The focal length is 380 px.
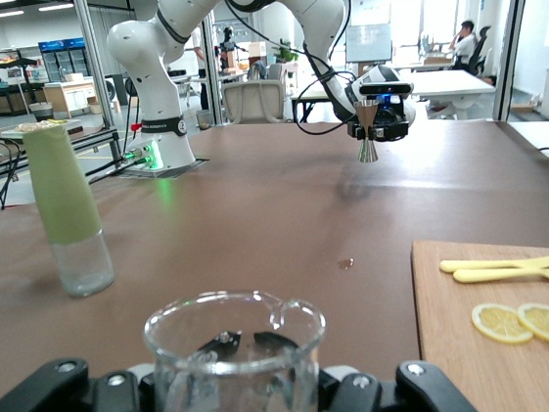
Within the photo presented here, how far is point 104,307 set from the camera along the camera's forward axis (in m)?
0.508

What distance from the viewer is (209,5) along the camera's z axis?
0.927 metres

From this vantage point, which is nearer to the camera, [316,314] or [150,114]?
[316,314]

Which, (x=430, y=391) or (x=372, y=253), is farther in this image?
(x=372, y=253)

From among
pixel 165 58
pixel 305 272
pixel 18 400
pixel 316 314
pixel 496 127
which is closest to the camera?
pixel 18 400

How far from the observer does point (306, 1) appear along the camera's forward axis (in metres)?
0.918

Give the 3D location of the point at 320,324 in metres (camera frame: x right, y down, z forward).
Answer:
(0.020, 0.052, 0.164)

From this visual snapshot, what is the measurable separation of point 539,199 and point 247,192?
1.977 ft

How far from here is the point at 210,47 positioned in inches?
64.00

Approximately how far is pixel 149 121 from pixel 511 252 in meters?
0.905

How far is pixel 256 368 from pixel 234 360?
0.019 m

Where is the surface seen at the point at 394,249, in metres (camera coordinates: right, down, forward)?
(0.190, 0.068, 0.594)

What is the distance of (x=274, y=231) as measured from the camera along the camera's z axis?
683mm

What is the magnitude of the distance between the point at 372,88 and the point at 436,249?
0.376 metres

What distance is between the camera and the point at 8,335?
0.471 m

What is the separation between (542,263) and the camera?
1.574 feet

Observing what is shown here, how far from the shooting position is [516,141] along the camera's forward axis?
3.683 feet

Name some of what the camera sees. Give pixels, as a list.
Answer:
- small glass beaker (233, 362)
